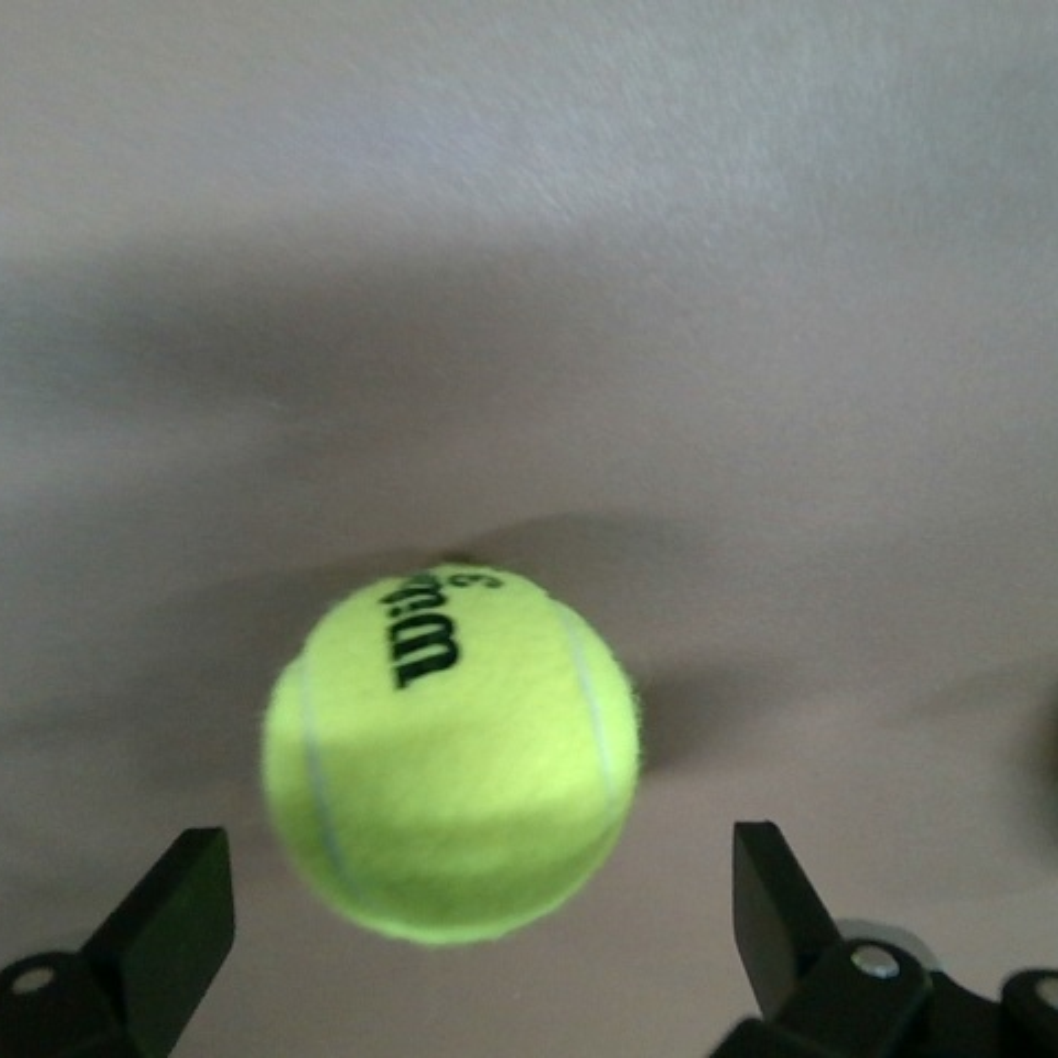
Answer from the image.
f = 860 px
Prompt: What's the tennis ball at 452,754's width (centimetres)? Roughly is fine. Tell me briefly.
Response: About 6 centimeters, judging by the image.

Prompt: Estimate the camera's range to the tennis ball at 452,754. (in centimetres) Roughly is fine. Answer in a sentence.
Response: It's 13 centimeters away.

